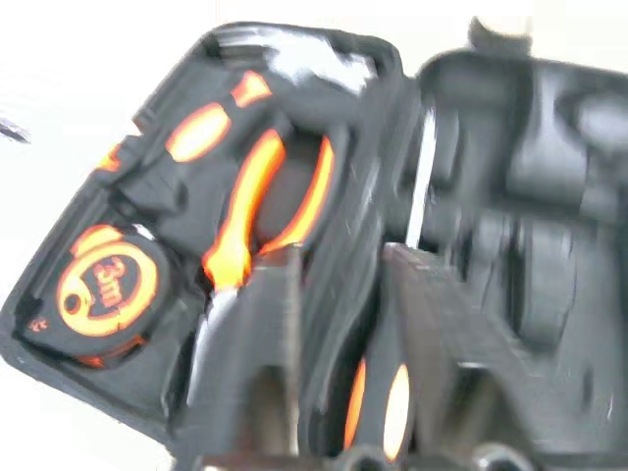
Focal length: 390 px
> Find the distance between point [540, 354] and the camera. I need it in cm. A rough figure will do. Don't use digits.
sixteen centimetres
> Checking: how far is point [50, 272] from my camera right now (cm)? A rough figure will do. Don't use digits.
seventeen centimetres
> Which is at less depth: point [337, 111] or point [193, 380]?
point [193, 380]
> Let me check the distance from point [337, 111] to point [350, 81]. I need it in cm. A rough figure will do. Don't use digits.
three centimetres
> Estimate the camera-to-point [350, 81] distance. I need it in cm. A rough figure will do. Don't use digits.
twenty-two centimetres
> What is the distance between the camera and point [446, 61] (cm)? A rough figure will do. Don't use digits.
twenty-three centimetres
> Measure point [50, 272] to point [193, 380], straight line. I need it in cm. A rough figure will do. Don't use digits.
nine centimetres
